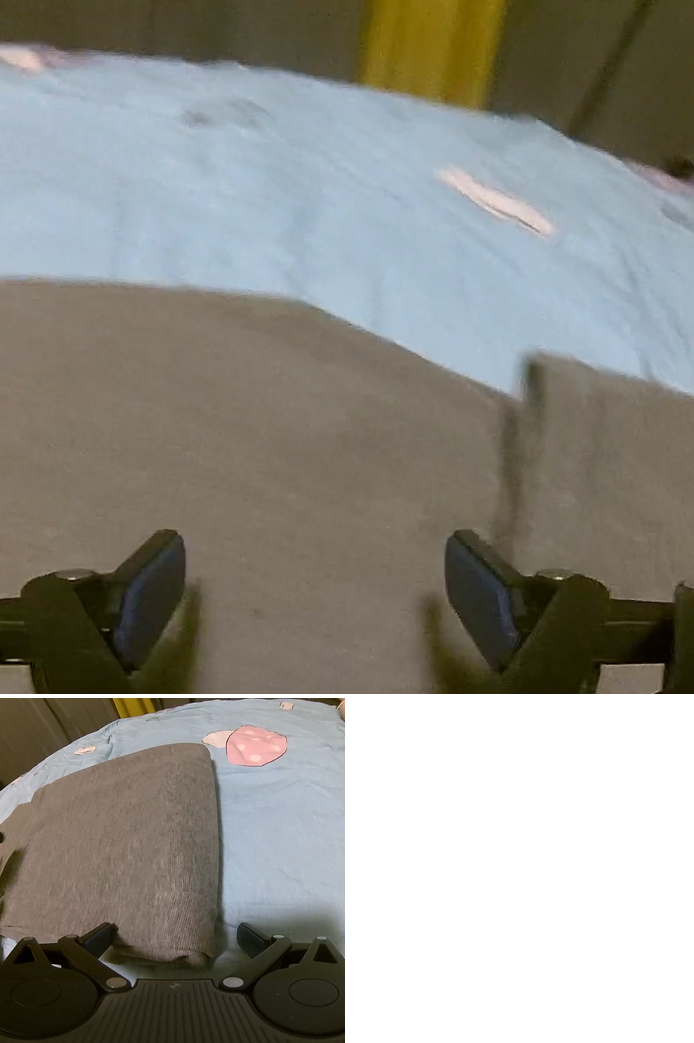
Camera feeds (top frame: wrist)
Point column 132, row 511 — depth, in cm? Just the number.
20.8
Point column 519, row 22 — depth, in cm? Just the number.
112.7
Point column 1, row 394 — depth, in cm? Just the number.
22.9
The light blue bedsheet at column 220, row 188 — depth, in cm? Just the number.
36.2
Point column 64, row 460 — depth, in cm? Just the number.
21.6
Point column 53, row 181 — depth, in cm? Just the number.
34.2
